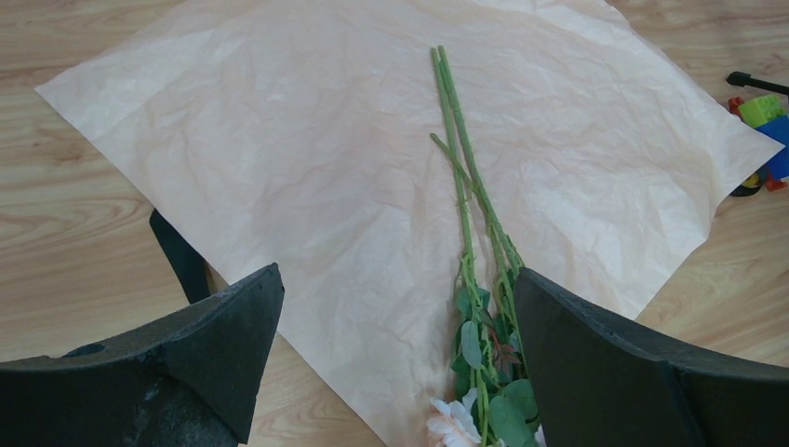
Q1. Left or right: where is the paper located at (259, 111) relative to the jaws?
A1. From the hand's current position, the paper located at (259, 111) is to the left.

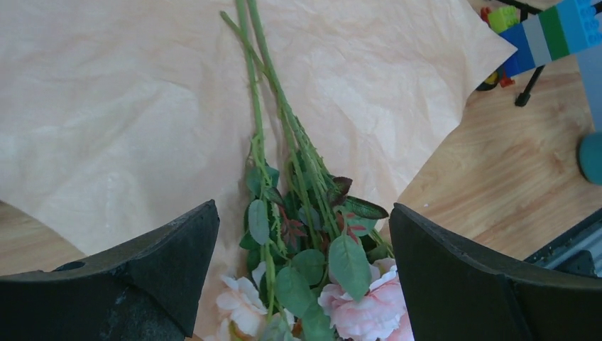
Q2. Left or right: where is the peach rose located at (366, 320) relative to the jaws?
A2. From the hand's current position, the peach rose located at (366, 320) is to the right.

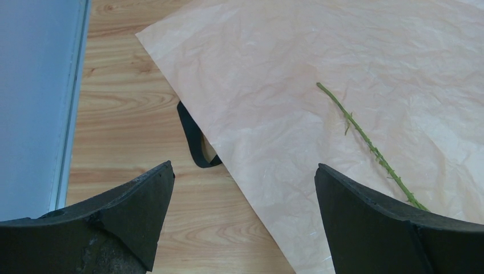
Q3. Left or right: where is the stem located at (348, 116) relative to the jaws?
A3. From the hand's current position, the stem located at (348, 116) is to the right.

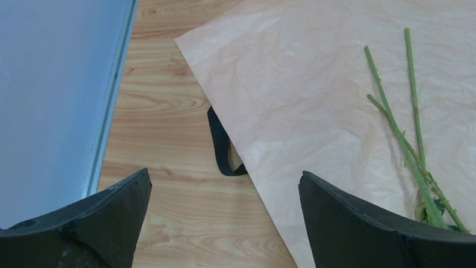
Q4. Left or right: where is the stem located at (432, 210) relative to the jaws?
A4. From the hand's current position, the stem located at (432, 210) is to the right.

